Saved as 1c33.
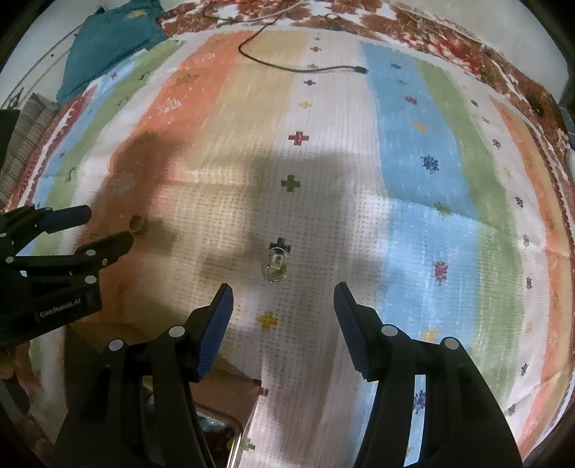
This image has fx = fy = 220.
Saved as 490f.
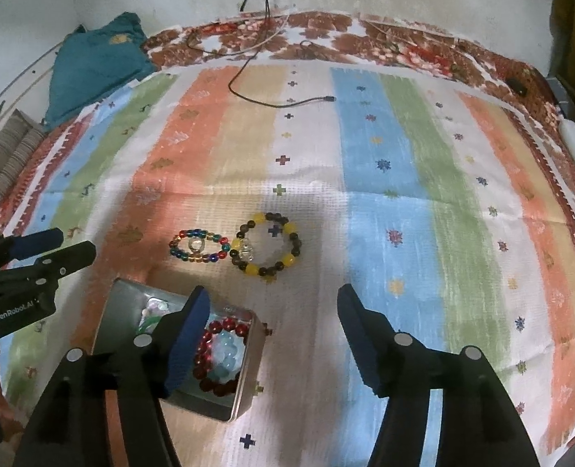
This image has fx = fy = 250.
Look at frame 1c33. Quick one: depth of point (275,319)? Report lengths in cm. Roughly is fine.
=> 15 cm
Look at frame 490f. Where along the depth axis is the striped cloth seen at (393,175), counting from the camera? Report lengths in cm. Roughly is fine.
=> 32 cm
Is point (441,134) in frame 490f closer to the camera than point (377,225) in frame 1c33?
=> no
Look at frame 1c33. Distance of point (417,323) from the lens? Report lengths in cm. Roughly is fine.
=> 14 cm
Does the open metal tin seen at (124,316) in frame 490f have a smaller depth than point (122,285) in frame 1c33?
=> no
